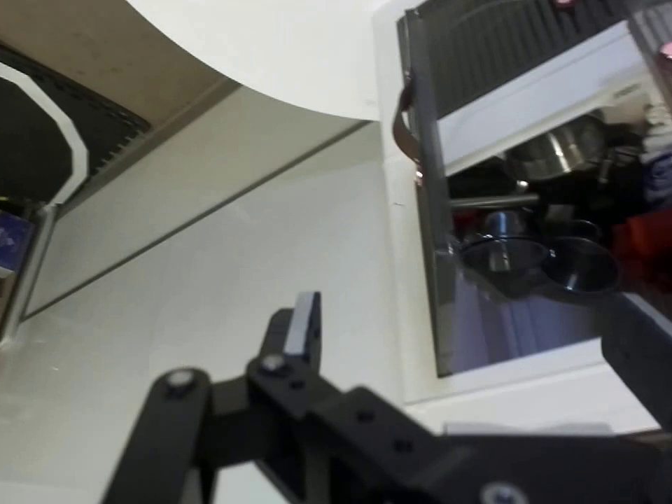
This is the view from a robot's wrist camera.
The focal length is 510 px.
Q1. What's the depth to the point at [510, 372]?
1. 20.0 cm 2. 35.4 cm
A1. 2

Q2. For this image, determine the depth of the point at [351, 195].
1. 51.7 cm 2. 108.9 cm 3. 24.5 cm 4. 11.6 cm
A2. 2

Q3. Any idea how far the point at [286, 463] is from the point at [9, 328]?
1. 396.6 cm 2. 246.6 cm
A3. 2

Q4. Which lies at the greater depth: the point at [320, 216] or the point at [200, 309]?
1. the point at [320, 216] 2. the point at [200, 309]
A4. 2

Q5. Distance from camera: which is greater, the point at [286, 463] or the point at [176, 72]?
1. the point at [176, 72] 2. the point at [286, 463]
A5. 1

